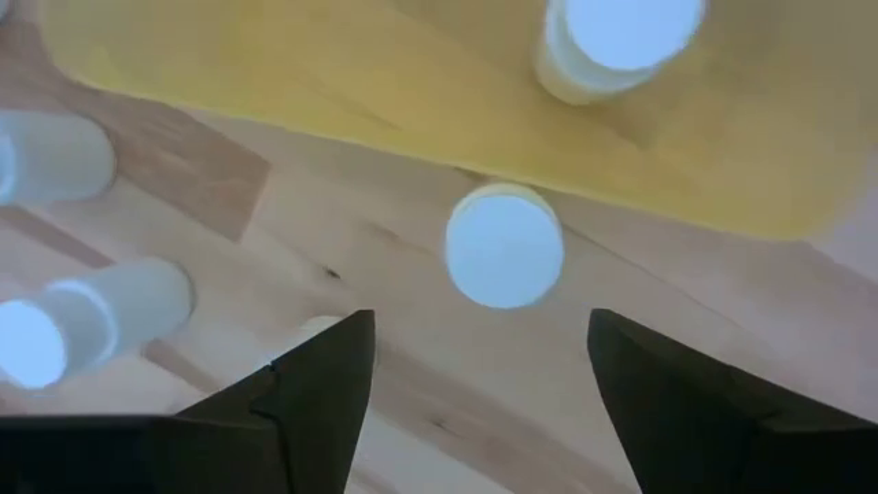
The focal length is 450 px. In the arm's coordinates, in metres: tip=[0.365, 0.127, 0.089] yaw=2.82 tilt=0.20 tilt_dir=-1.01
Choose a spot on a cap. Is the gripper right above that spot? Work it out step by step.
Cap: pixel (504, 242)
Where the gripper would land: (490, 287)
Gap right in the image ≈ 0.003 m
Gap up in the image ≈ 0.015 m
Image right, in the arm's axes = (cos(yaw), sin(yaw)) = (cos(2.82), sin(2.82)) = (-0.949, 0.316)
Image up, in the arm's axes = (-sin(yaw), cos(yaw)) = (-0.316, -0.949)
Move = gap right × image right + gap up × image up = 0.003 × (-0.949, 0.316) + 0.015 × (-0.316, -0.949) = (-0.008, -0.013) m
Goal = tip + move = (0.365, 0.127) + (-0.008, -0.013) = (0.357, 0.114) m
Distance to move = √((-0.008)² + (-0.013)²) = 0.015 m
Lined up (within 0.02 m)? 0.015 < 0.02, so yes
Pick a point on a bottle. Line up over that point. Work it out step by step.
Bottle: pixel (99, 313)
Where the gripper would land: (490, 287)
Gap right in the image ≈ -0.160 m
Gap up in the image ≈ -0.024 m
Image right, in the arm's axes = (cos(yaw), sin(yaw)) = (cos(2.82), sin(2.82)) = (-0.949, 0.316)
Image up, in the arm's axes = (-sin(yaw), cos(yaw)) = (-0.316, -0.949)
Move = gap right × image right + gap up × image up = -0.160 × (-0.949, 0.316) + (-0.024) × (-0.316, -0.949) = (0.159, -0.028) m
Goal = tip + move = (0.365, 0.127) + (0.159, -0.028) = (0.524, 0.099) m
Distance to move = √(0.159² + (-0.028)²) = 0.161 m
Lined up before moving (within 0.02 m)? 0.161 ≥ 0.02, so no
